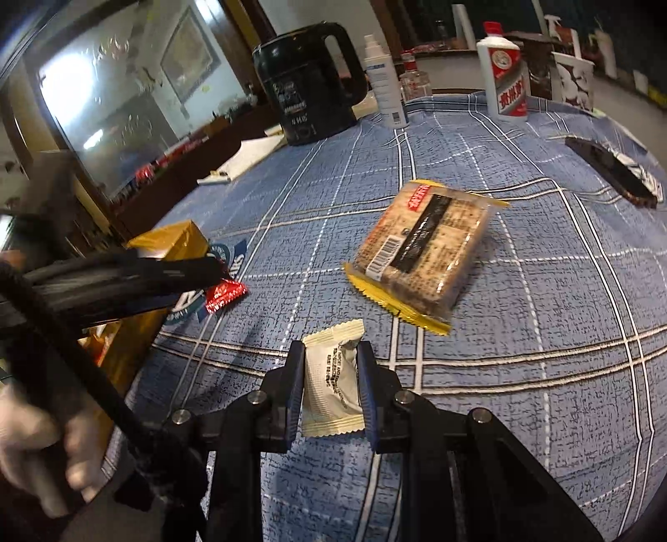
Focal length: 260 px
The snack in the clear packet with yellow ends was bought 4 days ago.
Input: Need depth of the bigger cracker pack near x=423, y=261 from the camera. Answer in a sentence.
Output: Relative to the camera, the bigger cracker pack near x=423, y=261 sits at a depth of 13.5 cm.
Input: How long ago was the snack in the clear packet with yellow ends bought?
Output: 4 days ago
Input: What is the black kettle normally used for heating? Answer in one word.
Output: Water
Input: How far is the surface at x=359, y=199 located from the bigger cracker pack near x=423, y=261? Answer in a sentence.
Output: Going straight from the surface at x=359, y=199 to the bigger cracker pack near x=423, y=261 covers 13.0 cm.
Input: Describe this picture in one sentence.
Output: A black gripper holds a small pale wrapped packet above a table with a blue checked cloth, where a larger clear and yellow snack packet, bottles and a black jug-like kettle also sit.
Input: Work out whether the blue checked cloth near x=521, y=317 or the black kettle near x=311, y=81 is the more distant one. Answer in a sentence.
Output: Of the blue checked cloth near x=521, y=317 and the black kettle near x=311, y=81, the more remote from the camera is the black kettle.
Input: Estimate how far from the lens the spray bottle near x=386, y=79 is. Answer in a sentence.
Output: Looking through the camera, the spray bottle near x=386, y=79 is about 29.8 cm away.
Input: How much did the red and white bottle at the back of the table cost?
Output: The photo doesn't show what it cost.
